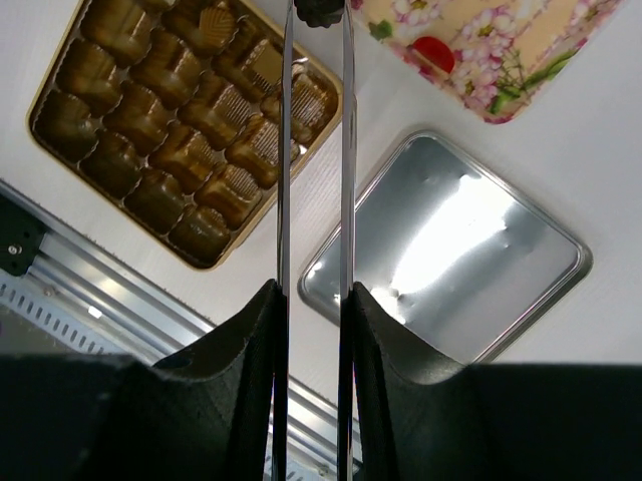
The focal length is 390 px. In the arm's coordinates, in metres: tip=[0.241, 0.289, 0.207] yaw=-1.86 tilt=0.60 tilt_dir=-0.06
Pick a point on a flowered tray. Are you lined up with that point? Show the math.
Flowered tray: at (492, 52)
Going straight down, the gripper lands at: (352, 197)
Offset right in the picture ≈ 0.096 m
Offset up in the picture ≈ 0.110 m
Picture right, in the arm's axes = (cos(yaw), sin(yaw)) = (cos(-1.86), sin(-1.86)) = (-0.285, -0.958)
Picture up, in the arm's axes = (-sin(yaw), cos(yaw)) = (0.958, -0.285)
Move = offset right · picture right + offset up · picture up = 0.096 · (-0.285, -0.958) + 0.110 · (0.958, -0.285) = (0.078, -0.123) m
Goal = tip + move = (0.241, 0.289) + (0.078, -0.123) = (0.319, 0.166) m
Length of the move = √(0.078² + (-0.123)²) = 0.146 m
Lined up (within 0.02 m)? 0.146 ≥ 0.02, so no
